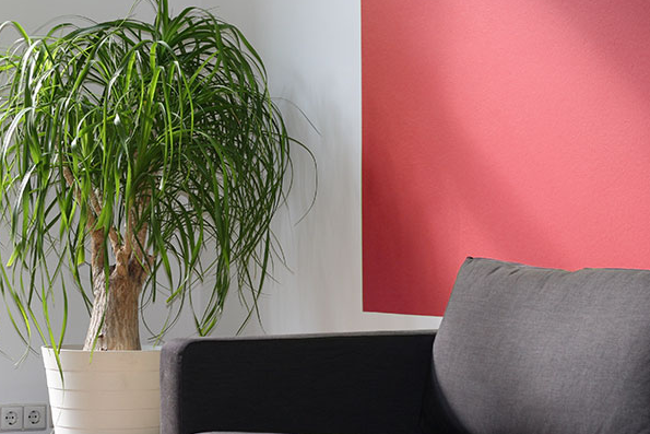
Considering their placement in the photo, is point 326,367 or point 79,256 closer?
point 326,367

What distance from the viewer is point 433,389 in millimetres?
2722

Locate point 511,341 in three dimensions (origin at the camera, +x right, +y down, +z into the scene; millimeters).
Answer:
(410, 273, 2531)

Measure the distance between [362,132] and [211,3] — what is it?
123cm

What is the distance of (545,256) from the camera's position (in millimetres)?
2961

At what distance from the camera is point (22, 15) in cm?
427

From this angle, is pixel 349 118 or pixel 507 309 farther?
pixel 349 118

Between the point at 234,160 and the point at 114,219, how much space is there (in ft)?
1.53

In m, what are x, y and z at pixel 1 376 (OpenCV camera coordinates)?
(-1.16, 0.57, 4.18)

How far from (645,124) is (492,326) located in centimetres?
60

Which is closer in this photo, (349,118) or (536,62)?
(536,62)

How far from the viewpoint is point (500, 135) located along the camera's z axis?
3.10 m

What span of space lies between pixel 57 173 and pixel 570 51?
1.63 m

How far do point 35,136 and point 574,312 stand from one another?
1615 mm

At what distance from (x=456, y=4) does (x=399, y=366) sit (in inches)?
42.8

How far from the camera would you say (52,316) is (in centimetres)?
429

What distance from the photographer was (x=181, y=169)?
3539 mm

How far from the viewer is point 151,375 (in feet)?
11.3

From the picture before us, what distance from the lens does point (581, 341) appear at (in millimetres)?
2361

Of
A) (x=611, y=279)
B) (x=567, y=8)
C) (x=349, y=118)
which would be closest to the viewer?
(x=611, y=279)

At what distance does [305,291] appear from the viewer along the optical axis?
3.96m

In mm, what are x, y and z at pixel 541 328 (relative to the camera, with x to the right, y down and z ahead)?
(464, 239, 2471)

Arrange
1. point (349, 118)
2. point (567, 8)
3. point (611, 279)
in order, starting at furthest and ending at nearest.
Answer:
1. point (349, 118)
2. point (567, 8)
3. point (611, 279)
